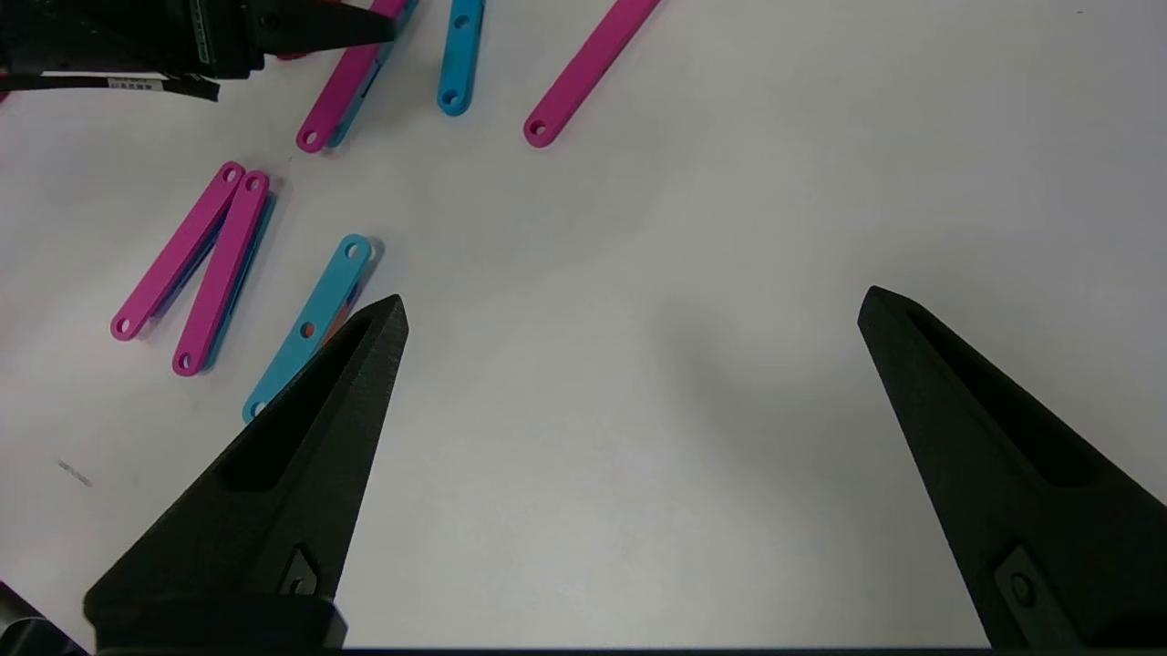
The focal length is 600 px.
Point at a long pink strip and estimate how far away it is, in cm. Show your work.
Position in the image: (229, 256)
Endpoints: (183, 375), (261, 172)
Size in the image = sqrt((261 - 183)^2 + (375 - 172)^2) = 217 px
True size ≈ 12.9 cm
Depth = focal length * true size / size in the image = 600 * 12.9 / 217 = 35.7 cm
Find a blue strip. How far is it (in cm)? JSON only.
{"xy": [463, 30], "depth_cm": 34.9}
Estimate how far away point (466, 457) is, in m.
0.296
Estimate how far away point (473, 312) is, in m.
0.314
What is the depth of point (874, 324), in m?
0.116
